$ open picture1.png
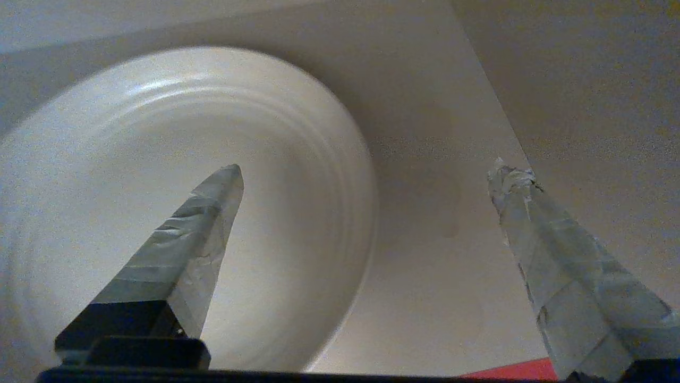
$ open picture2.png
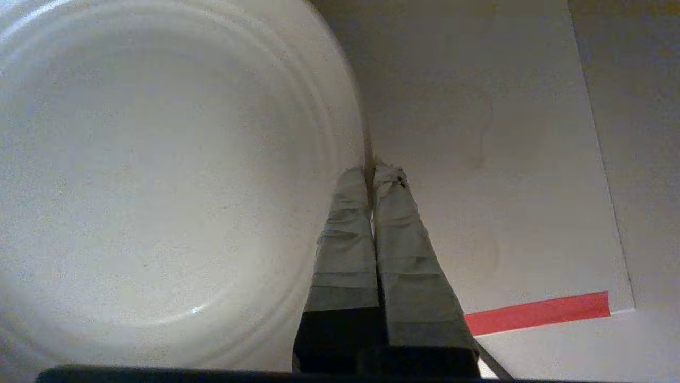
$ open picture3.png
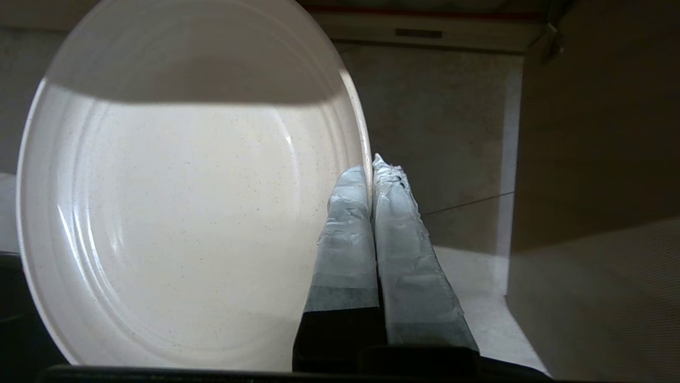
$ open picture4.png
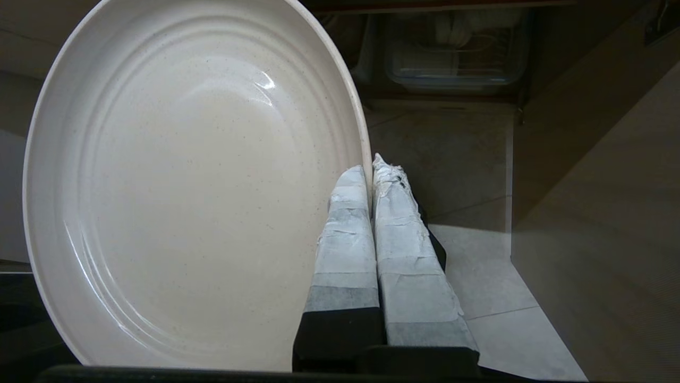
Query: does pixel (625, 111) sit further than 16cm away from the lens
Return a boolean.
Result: True
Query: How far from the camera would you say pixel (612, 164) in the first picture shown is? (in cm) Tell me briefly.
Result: About 18.9cm.
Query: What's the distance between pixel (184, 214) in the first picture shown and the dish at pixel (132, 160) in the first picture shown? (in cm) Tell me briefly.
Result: Just about 14.2cm.
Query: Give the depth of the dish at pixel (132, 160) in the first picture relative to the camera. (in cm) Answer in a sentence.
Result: The camera is 20.8cm from the dish at pixel (132, 160) in the first picture.
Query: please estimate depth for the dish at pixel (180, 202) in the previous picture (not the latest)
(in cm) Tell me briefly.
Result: About 18.8cm from the camera.
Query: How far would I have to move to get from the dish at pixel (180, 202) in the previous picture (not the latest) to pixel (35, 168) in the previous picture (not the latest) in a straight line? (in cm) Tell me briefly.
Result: Somewhere around 7.6cm.
